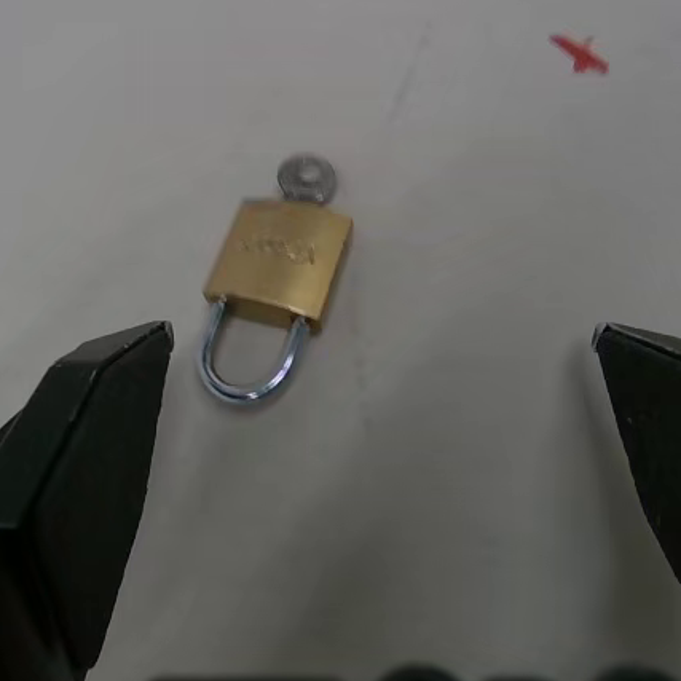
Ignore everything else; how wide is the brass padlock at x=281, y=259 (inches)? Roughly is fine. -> 1
